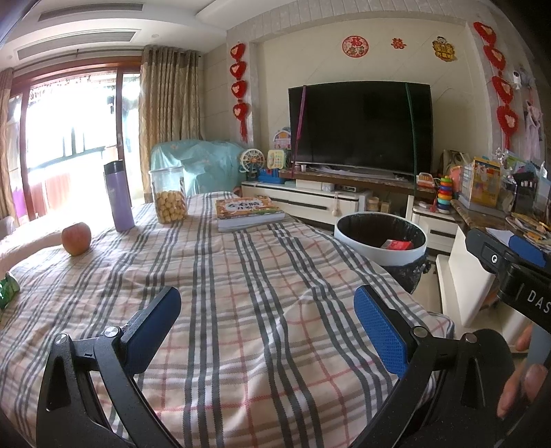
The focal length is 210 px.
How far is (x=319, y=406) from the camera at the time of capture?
123mm

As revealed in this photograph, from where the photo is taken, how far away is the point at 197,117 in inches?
101.57

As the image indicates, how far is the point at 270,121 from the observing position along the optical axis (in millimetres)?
2074

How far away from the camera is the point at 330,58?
142.0cm

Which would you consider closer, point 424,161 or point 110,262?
point 110,262

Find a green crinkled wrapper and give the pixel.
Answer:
(8,288)

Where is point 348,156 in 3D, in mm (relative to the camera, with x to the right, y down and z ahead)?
(656, -551, 1526)

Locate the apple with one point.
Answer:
(76, 238)

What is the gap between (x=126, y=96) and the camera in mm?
2044

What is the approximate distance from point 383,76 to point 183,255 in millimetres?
1902

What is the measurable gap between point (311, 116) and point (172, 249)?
1635 mm

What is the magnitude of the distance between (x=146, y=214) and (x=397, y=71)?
6.459 feet

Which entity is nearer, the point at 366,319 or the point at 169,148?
the point at 366,319

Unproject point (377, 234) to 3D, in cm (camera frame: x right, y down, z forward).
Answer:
(27.2, 1.9, 46.2)

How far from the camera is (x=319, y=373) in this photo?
0.155m

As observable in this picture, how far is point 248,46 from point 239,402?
2716 millimetres

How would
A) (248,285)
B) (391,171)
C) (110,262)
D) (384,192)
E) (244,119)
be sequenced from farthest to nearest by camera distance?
(244,119)
(384,192)
(391,171)
(110,262)
(248,285)

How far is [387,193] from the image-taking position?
1.443 m

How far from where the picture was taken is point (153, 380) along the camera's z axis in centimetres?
14.1

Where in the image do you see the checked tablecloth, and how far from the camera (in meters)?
(262, 293), 0.267 meters
